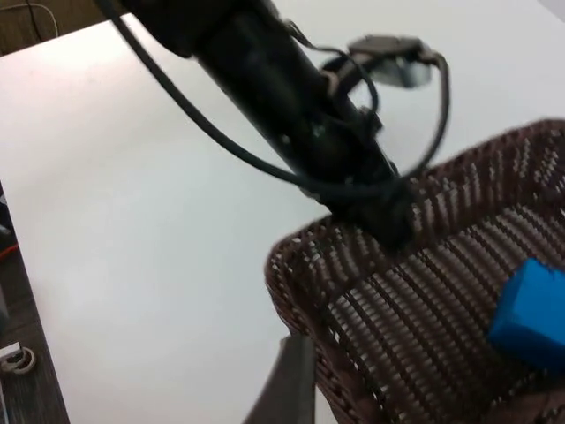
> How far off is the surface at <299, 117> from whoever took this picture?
34.2 centimeters
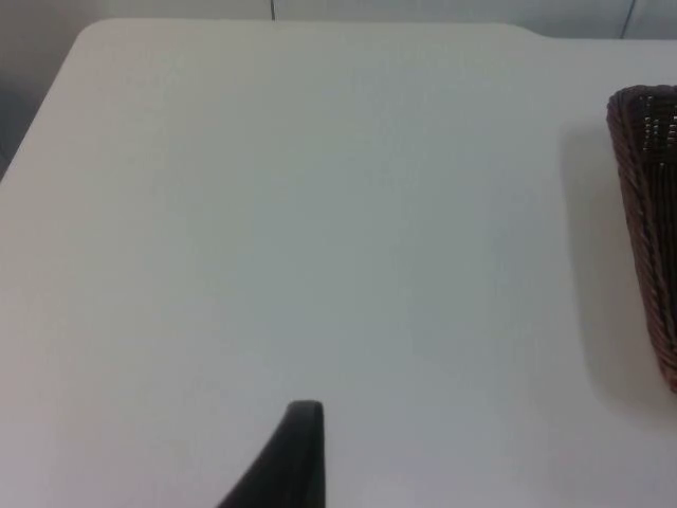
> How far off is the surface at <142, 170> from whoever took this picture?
57.7 centimeters
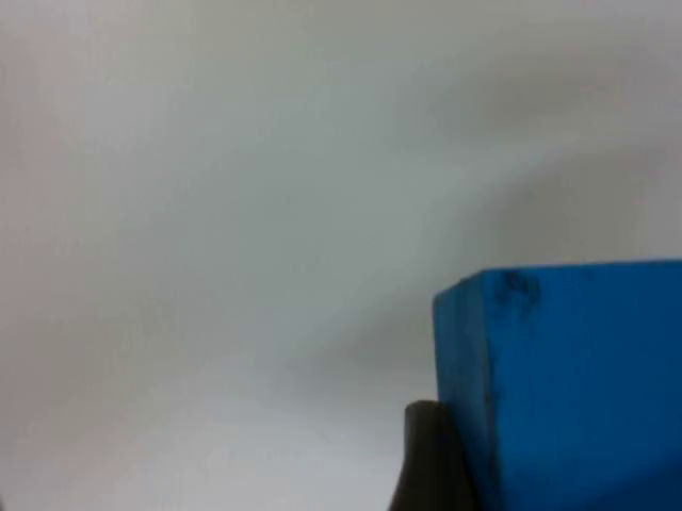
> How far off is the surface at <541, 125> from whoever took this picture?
21.3 centimeters
